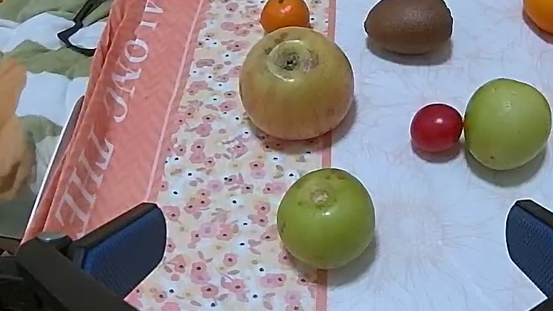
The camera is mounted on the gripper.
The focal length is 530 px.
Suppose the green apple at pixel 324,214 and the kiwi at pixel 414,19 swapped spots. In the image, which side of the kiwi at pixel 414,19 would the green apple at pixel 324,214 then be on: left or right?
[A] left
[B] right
B
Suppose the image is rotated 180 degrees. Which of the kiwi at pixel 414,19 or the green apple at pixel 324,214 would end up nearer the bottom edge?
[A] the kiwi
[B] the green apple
A
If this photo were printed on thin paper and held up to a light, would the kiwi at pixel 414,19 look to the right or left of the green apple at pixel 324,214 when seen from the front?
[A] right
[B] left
A
